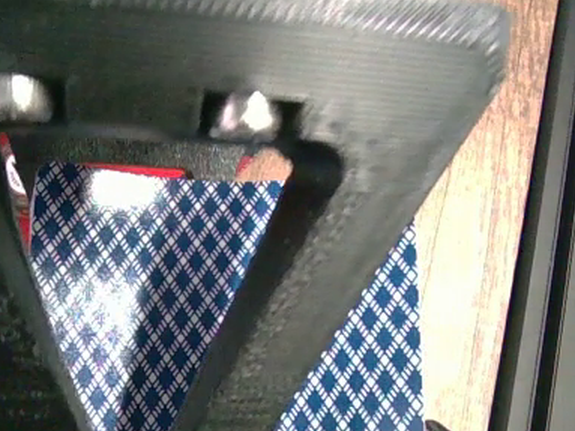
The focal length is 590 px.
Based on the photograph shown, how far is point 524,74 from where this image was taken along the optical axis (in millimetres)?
345

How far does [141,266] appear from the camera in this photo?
8.3 centimetres

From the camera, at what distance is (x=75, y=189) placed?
84 millimetres

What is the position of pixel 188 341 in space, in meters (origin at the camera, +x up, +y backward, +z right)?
(-0.018, -0.082, -0.014)

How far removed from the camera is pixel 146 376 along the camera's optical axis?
0.262 ft

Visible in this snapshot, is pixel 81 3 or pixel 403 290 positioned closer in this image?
pixel 81 3

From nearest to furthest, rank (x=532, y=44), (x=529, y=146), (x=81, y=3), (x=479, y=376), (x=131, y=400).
1. (x=81, y=3)
2. (x=131, y=400)
3. (x=479, y=376)
4. (x=529, y=146)
5. (x=532, y=44)

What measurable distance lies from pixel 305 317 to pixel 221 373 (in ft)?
0.038

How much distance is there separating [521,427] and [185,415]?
25.2 cm

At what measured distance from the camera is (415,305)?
0.290 feet

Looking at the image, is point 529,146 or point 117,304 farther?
point 529,146

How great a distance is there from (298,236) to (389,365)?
3.4 centimetres

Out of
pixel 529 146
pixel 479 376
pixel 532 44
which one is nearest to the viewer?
pixel 479 376

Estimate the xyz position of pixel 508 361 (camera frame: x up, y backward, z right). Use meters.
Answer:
(-0.070, -0.292, 0.105)

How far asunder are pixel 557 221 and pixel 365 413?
27.0 cm

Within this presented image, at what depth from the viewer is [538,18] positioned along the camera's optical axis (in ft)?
1.179

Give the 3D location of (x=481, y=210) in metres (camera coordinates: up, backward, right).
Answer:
(0.002, -0.313, 0.097)

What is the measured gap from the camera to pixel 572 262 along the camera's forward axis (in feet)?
1.012

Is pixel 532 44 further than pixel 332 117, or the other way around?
pixel 532 44

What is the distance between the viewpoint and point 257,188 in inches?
3.55

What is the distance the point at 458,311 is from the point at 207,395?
0.807 ft

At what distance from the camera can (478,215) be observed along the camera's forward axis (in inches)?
12.28

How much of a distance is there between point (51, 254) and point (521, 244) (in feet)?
0.927
